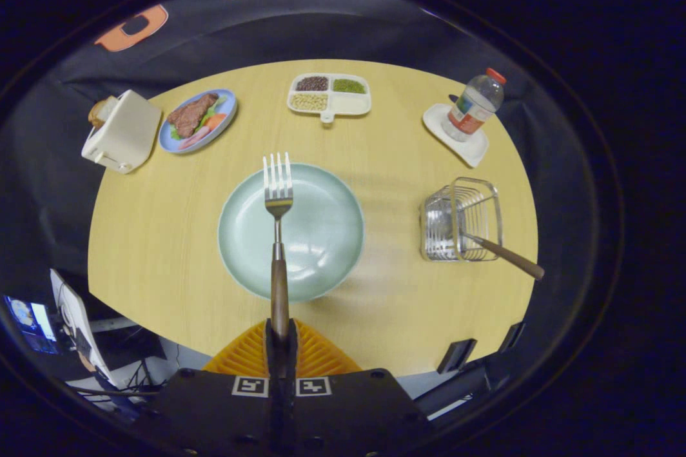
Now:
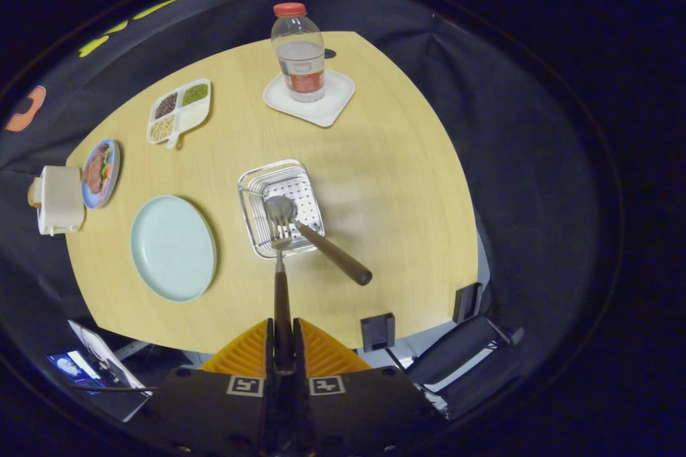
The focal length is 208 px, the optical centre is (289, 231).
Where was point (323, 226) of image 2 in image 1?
[457, 247]
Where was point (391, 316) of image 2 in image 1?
[470, 338]
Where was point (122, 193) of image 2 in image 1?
[223, 147]
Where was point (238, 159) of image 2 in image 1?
[398, 163]
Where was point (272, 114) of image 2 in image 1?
[427, 137]
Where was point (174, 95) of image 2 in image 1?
[322, 78]
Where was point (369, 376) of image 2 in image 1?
on the gripper
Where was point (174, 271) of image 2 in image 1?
hidden
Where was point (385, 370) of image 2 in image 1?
on the gripper
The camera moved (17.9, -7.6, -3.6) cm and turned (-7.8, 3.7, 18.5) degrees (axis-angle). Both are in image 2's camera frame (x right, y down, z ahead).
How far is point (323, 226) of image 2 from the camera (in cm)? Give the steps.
Match in image 1: (457, 247)
Lens distortion: too large to triangulate
Depth ~ 28.1 cm
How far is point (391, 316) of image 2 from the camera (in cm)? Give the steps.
Match in image 1: (470, 338)
Lens distortion: too large to triangulate
Depth ~ 26.6 cm
